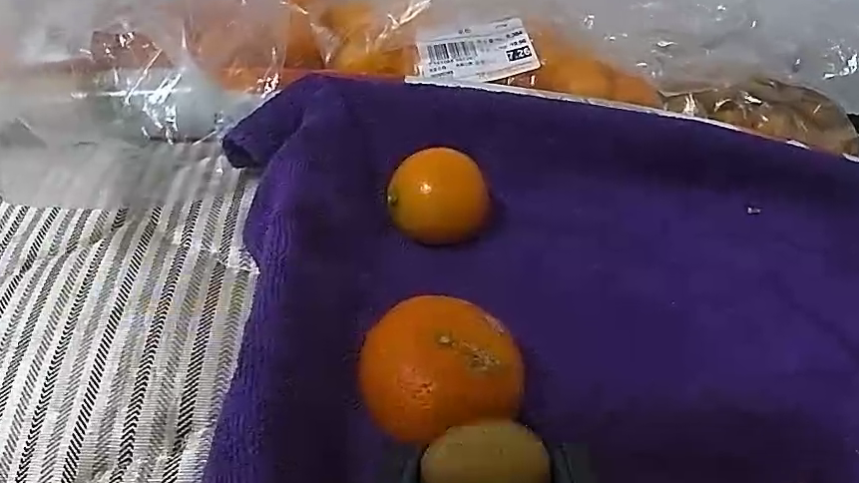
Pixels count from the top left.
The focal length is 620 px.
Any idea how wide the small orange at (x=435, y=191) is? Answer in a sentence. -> From the image, the width of the small orange at (x=435, y=191) is estimated at 3.4 centimetres.
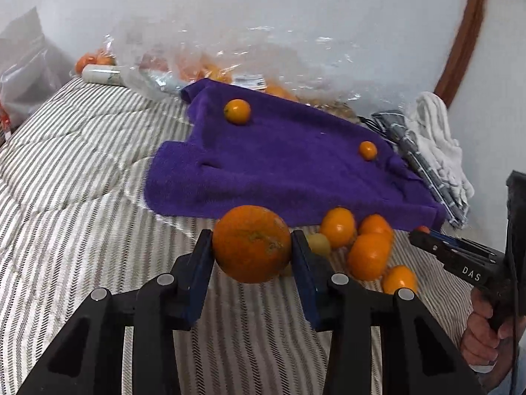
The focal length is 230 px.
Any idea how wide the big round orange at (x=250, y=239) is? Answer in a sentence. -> From the image, the width of the big round orange at (x=250, y=239) is estimated at 3.7 centimetres.
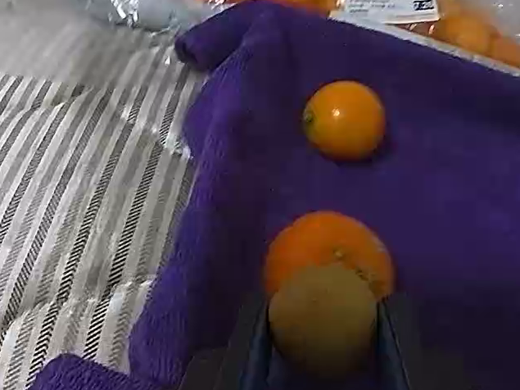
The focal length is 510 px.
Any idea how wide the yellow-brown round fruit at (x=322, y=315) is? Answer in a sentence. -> From the image, the width of the yellow-brown round fruit at (x=322, y=315) is estimated at 2.4 centimetres.
